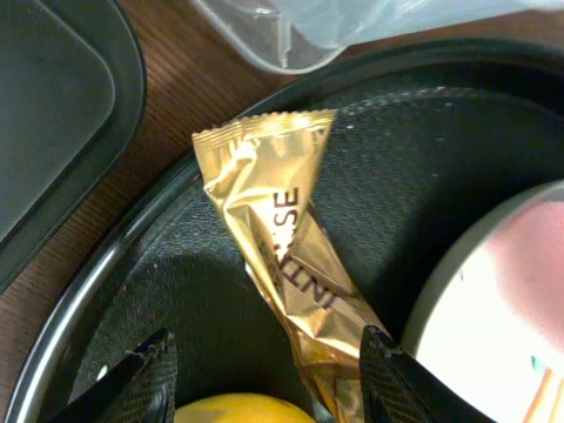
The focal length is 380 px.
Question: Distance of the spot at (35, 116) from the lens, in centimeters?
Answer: approximately 11.7 cm

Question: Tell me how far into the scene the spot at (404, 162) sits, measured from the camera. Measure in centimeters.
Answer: approximately 16.2 cm

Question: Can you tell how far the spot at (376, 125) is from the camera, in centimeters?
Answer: approximately 15.3 cm

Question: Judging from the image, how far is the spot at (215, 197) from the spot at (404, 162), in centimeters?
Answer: approximately 8.6 cm

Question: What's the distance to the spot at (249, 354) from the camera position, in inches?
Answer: approximately 6.2 in

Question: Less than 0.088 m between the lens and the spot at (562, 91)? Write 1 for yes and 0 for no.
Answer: 0

